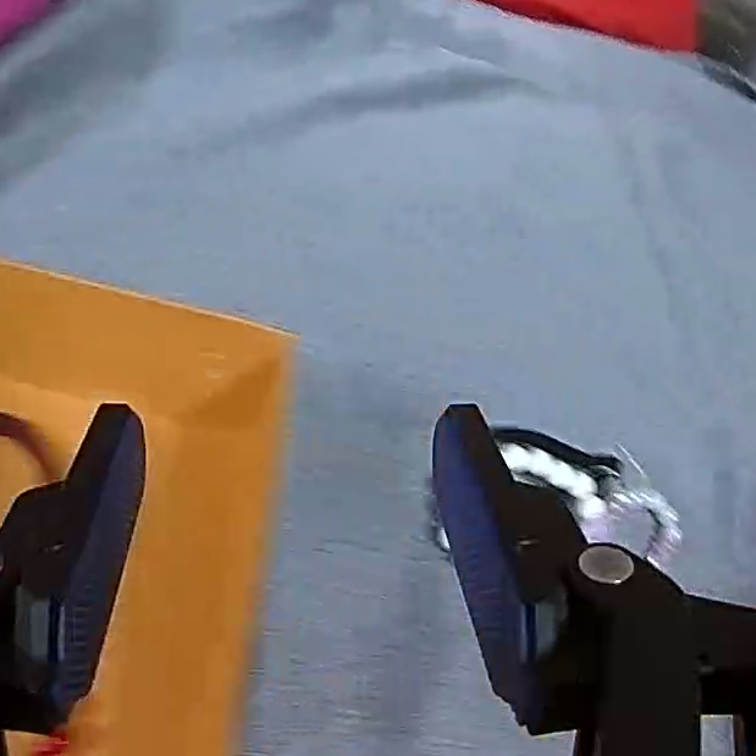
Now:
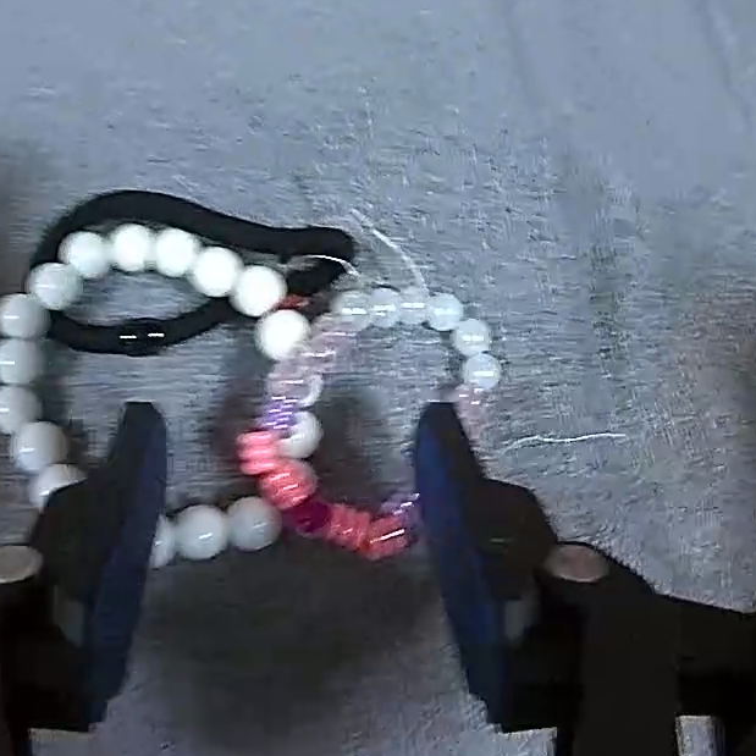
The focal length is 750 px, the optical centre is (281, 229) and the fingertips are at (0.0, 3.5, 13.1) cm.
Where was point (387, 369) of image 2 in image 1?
[628, 529]
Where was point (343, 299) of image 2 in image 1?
[617, 492]
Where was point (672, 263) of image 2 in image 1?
out of view
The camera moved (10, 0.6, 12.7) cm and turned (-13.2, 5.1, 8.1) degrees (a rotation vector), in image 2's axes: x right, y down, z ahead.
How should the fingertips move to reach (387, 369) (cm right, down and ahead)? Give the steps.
Match in image 1: (628, 529)
Lens distortion: too large to triangulate
Estimated depth ~ 14.7 cm
Right of the camera = (x - centre x) * depth / focal length = (387 - 281) * 14.7 / 750 = 2.1 cm
Down from the camera = (y - centre y) * depth / focal length = (369 - 229) * 14.7 / 750 = 2.7 cm
From the fingertips = (right, down, depth) - fingertips = (2.1, 2.7, 14.7) - (0.0, 3.5, 13.1) = (2.1, -0.8, 1.6) cm
Between the fingers? no
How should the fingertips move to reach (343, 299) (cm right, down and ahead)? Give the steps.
Match in image 1: (617, 492)
Lens distortion: too large to triangulate
Estimated depth ~ 14.4 cm
Right of the camera = (x - centre x) * depth / focal length = (343 - 281) * 14.4 / 750 = 1.2 cm
Down from the camera = (y - centre y) * depth / focal length = (299 - 229) * 14.4 / 750 = 1.3 cm
From the fingertips = (right, down, depth) - fingertips = (1.2, 1.3, 14.4) - (0.0, 3.5, 13.1) = (1.2, -2.2, 1.3) cm
Between the fingers? no
